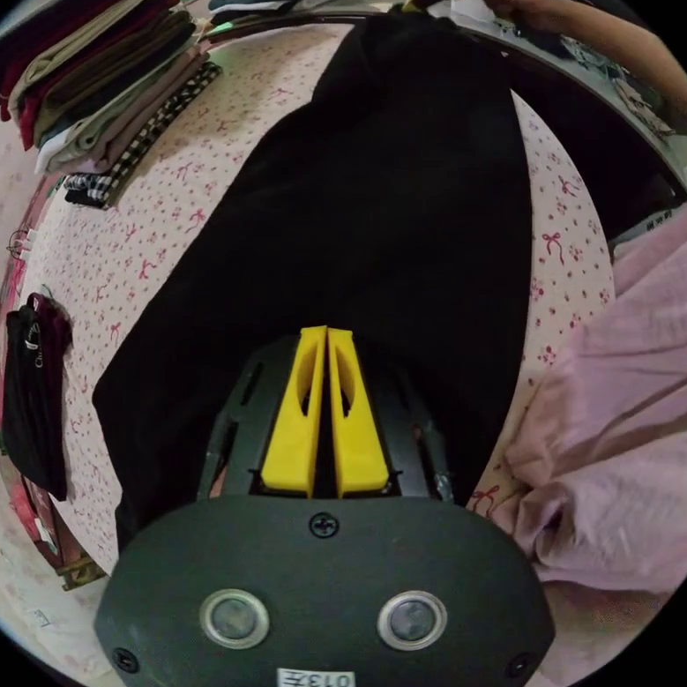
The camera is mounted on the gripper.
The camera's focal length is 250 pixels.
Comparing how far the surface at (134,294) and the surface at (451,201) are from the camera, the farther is the surface at (134,294).
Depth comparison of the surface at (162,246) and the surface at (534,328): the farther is the surface at (162,246).
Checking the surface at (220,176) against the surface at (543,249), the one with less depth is the surface at (543,249).
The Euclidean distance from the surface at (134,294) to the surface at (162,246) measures 7 cm.
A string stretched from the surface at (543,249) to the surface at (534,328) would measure 8 cm.
